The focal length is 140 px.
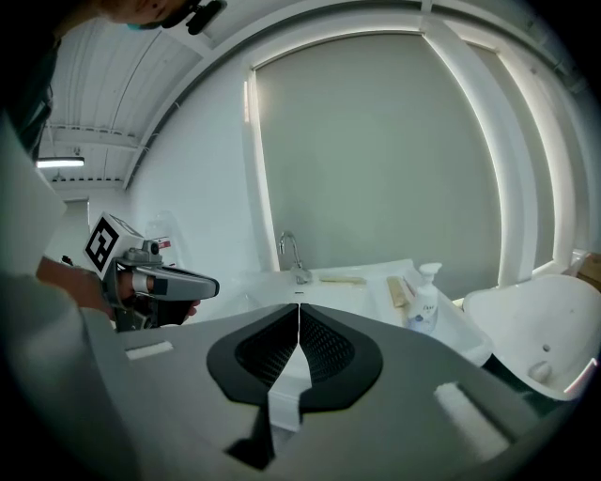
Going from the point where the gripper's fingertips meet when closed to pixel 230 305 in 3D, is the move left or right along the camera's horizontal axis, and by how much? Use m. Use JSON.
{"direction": "left", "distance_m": 0.311}

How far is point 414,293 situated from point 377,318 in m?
0.16

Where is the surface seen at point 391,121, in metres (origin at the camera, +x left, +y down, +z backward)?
(-0.482, -0.626, -0.565)

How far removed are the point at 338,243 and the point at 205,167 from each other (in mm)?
1057

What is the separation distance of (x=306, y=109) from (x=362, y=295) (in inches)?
41.55

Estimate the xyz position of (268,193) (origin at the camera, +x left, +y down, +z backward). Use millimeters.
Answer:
(216, -280, -864)

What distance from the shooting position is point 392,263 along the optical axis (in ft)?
1.88

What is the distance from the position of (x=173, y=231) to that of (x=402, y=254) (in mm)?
1842

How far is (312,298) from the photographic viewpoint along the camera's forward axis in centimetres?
57.7

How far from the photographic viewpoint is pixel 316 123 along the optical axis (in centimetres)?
69.7

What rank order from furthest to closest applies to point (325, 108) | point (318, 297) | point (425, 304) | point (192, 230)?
point (192, 230), point (325, 108), point (318, 297), point (425, 304)

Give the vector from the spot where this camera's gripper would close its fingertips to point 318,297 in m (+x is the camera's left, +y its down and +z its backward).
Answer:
(-0.077, 0.202, -0.463)

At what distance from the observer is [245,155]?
74.4cm

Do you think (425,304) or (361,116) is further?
(361,116)

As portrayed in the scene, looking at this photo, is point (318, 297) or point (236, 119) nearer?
point (318, 297)

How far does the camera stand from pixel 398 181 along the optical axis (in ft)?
2.01

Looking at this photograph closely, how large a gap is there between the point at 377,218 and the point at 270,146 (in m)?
0.78

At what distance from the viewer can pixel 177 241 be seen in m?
1.10

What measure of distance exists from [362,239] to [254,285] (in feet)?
2.04

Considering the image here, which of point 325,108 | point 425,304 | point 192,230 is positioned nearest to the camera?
point 425,304

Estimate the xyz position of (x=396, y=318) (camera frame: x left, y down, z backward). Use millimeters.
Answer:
(-260, 225, -315)

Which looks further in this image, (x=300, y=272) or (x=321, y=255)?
(x=321, y=255)

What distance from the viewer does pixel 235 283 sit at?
0.76m

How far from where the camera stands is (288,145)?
77.3 cm

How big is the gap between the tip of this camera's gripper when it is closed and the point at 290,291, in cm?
55.6

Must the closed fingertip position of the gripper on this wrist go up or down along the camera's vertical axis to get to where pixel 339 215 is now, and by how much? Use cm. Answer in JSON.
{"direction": "up", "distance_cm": 16.7}

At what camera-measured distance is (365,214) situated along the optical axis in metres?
0.69
